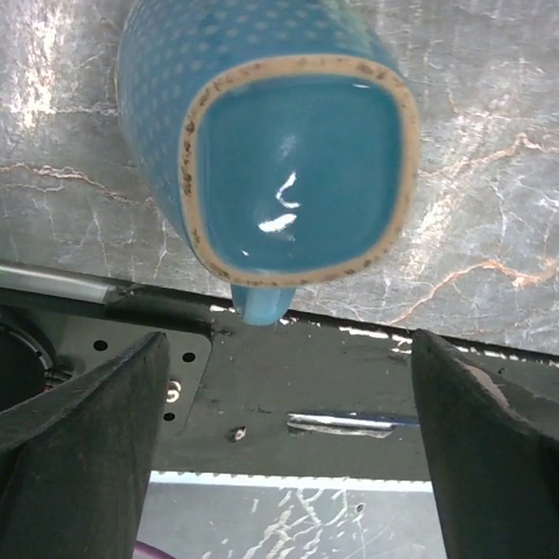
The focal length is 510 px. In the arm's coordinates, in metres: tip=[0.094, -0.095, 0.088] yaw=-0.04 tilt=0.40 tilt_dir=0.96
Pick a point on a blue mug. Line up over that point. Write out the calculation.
Blue mug: pixel (294, 163)
Where the gripper would land: (246, 225)
Gap right in the image ≈ -0.003 m
Gap up in the image ≈ 0.062 m
Image right, in the arm's axes = (cos(yaw), sin(yaw)) = (cos(-0.04), sin(-0.04)) = (0.999, -0.040)
Image up, in the arm's axes = (-sin(yaw), cos(yaw)) = (0.040, 0.999)
Move = gap right × image right + gap up × image up = -0.003 × (0.999, -0.040) + 0.062 × (0.040, 0.999) = (-0.001, 0.062) m
Goal = tip + move = (0.094, -0.095) + (-0.001, 0.062) = (0.093, -0.033) m
Length of the move = √((-0.001)² + 0.062²) = 0.062 m
Already lined up (within 0.02 m)? 0.062 ≥ 0.02, so no
